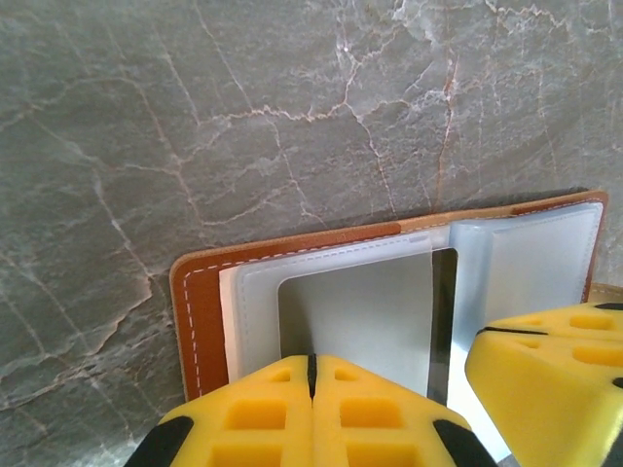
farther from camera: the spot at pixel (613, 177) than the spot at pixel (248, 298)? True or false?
true
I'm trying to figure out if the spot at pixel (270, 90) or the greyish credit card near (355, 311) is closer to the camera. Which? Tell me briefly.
The closer one is the spot at pixel (270, 90).
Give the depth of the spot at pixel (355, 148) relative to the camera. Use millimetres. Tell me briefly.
Estimated at 92mm.
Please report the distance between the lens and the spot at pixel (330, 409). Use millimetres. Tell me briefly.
Around 66mm.
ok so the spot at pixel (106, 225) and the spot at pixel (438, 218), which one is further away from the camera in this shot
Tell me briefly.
Probably the spot at pixel (438, 218).
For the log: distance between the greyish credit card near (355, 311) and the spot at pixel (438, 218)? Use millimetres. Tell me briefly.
I get 35mm.
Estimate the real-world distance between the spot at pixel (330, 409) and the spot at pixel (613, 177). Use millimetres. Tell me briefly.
Somewhere around 156mm.
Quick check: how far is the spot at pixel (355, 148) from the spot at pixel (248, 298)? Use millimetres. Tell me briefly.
I get 43mm.
